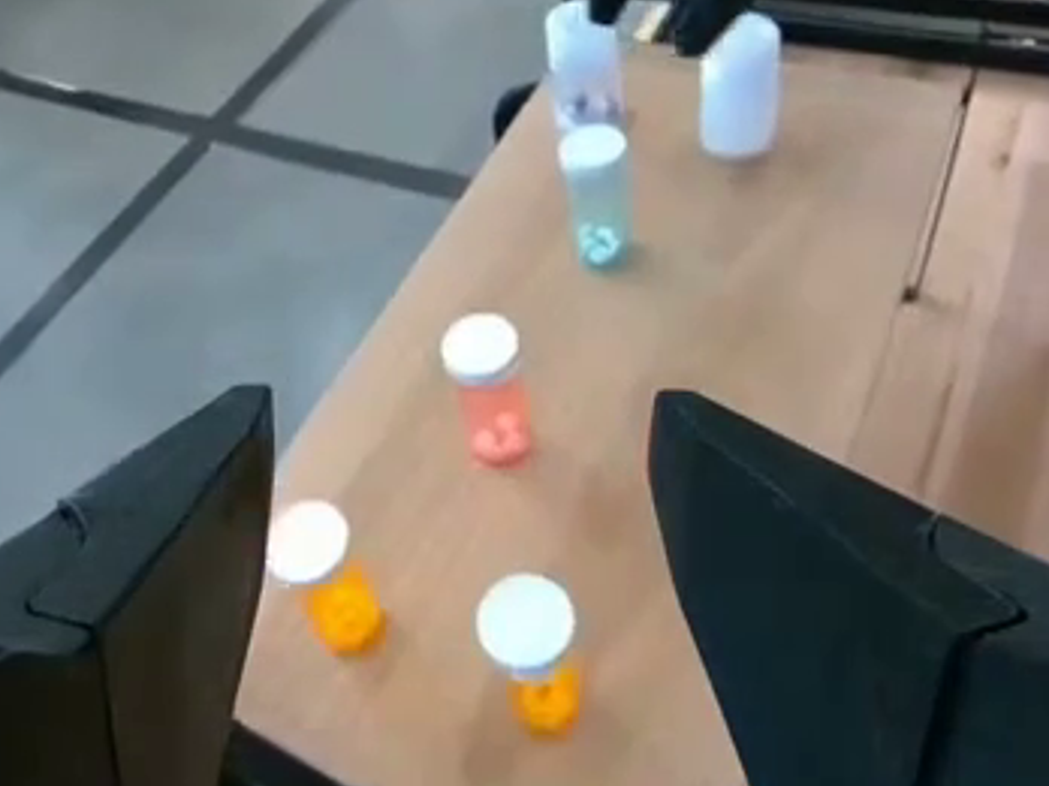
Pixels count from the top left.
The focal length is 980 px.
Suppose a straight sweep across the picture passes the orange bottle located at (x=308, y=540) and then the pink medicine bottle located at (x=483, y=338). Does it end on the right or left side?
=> Right
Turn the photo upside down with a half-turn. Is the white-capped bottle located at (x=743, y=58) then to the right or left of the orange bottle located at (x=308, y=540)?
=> Left
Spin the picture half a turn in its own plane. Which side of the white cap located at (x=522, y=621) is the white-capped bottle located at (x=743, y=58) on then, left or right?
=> Left
